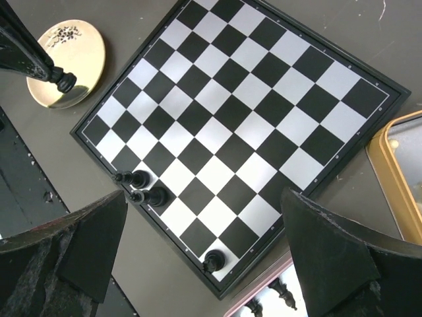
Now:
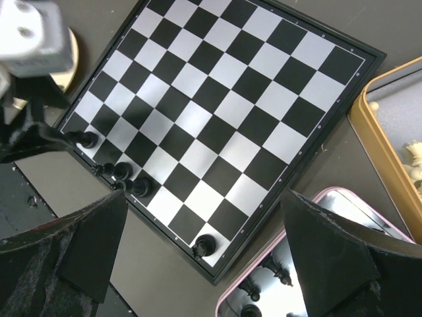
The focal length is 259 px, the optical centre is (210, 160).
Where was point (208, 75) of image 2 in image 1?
[231, 93]
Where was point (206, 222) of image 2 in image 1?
[217, 237]
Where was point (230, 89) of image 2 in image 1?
[252, 110]
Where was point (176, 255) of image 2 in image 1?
[185, 266]
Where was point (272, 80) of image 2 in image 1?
[295, 105]
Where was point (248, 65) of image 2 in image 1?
[272, 88]
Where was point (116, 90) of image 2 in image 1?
[139, 98]
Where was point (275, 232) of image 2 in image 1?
[283, 254]
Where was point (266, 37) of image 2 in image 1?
[293, 62]
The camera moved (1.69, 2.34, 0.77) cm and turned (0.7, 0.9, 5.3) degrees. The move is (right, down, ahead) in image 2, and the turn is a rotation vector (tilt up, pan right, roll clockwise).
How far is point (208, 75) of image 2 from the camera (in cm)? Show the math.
In image 1: (231, 93)
Lens distortion: small
With the camera's turn undone = (231, 93) rotated by (-0.7, -0.9, -5.3) degrees = (221, 95)
Disparity in y = 95 - 75 = 20 px
Pixels from centre = 95 - 160 = -65 px
Depth = (focal length × move down - pixels from centre × move ahead) / disparity = (259 × 2.34 - (-65) × 0.77) / 20 = (606.06 - (-50.05)) / 20 = 656.11 / 20 = 32.8 cm
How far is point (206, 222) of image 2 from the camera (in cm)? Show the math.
In image 1: (217, 237)
Lens distortion: small
With the camera's turn undone = (217, 237) rotated by (-0.7, -0.9, -5.3) degrees = (220, 240)
Disparity in y = 240 - 222 = 18 px
Pixels from centre = 240 - 160 = 80 px
Depth = (focal length × move down - pixels from centre × move ahead) / disparity = (259 × 2.34 - 80 × 0.77) / 18 = (606.06 - 61.6) / 18 = 544.46 / 18 = 30.2 cm
